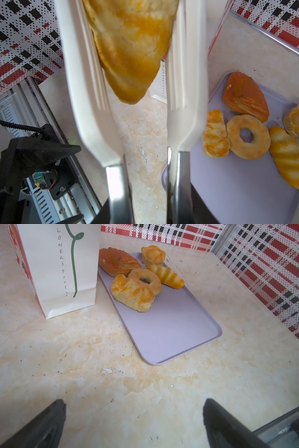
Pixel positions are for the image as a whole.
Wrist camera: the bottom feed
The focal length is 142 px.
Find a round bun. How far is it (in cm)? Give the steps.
Location: (154, 254)
Edge pixels: (142, 256), (165, 254)
Size in pixels = sqrt((165 - 142)^2 + (256 - 254)^2) = 23 px
Real size: about 8.1 cm
Distance from the camera = focal length * real size / size in pixels = 142 * 8.1 / 23 = 50.0 cm
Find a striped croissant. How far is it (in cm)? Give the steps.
Location: (167, 275)
Edge pixels: (154, 264), (180, 288)
Size in pixels = sqrt((180 - 154)^2 + (288 - 264)^2) = 35 px
Real size: about 11.1 cm
Distance from the camera = focal length * real size / size in pixels = 142 * 11.1 / 35 = 45.0 cm
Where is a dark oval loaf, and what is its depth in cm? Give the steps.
Location: (118, 261)
Edge pixels: (109, 274), (125, 252)
Size in pixels = sqrt((125 - 109)^2 + (274 - 252)^2) = 27 px
Real size: about 8.4 cm
Distance from the camera = focal length * real size / size in pixels = 142 * 8.4 / 27 = 44.2 cm
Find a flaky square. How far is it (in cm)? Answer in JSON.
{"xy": [132, 293], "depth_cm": 33.7}
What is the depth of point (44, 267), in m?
0.207
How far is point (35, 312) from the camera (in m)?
0.286
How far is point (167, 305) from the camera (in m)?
0.412
